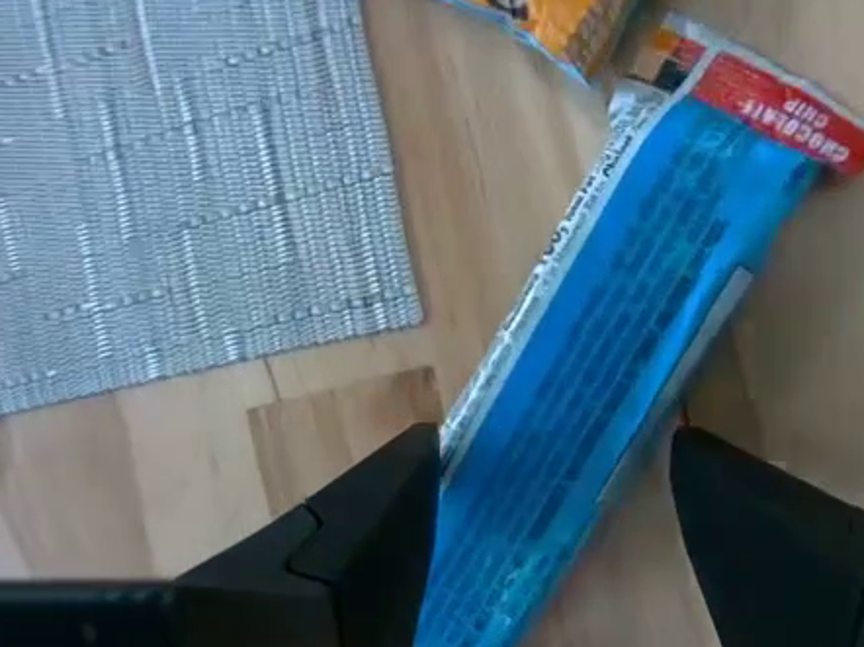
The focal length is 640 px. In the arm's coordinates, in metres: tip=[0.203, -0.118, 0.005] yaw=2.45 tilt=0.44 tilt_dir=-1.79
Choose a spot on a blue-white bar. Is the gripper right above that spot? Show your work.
Blue-white bar: at (632, 327)
Going straight down, the gripper lands at: (568, 460)
Gap right in the picture ≈ 0.011 m
Gap up in the picture ≈ 0.022 m
Picture right, in the arm's axes = (cos(yaw), sin(yaw)) = (cos(2.45), sin(2.45)) = (-0.770, 0.638)
Picture up, in the arm's axes = (-sin(yaw), cos(yaw)) = (-0.638, -0.770)
Move = gap right · picture right + gap up · picture up = 0.011 · (-0.770, 0.638) + 0.022 · (-0.638, -0.770) = (-0.023, -0.010) m
New position = tip + move = (0.203, -0.118) + (-0.023, -0.010) = (0.180, -0.128) m
Distance to move = √((-0.023)² + (-0.010)²) = 0.025 m
Lined up (within 0.02 m)? 0.025 ≥ 0.02, so no
